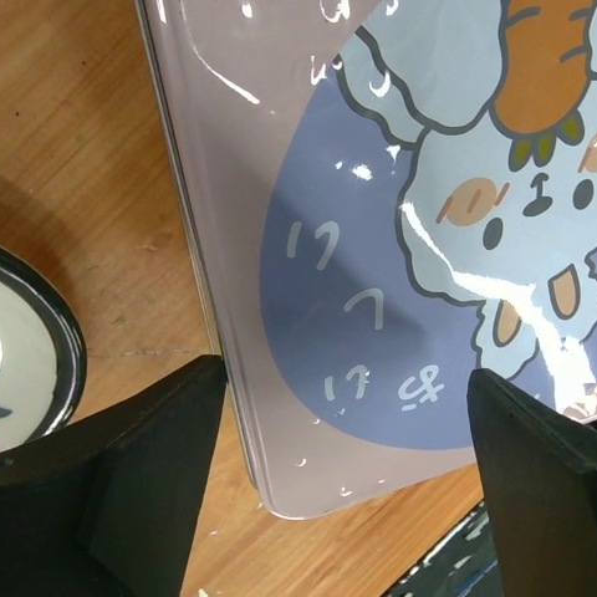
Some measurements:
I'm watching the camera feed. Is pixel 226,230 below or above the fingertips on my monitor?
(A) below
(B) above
B
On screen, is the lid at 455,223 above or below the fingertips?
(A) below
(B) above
B
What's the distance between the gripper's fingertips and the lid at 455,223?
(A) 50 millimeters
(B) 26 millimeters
A
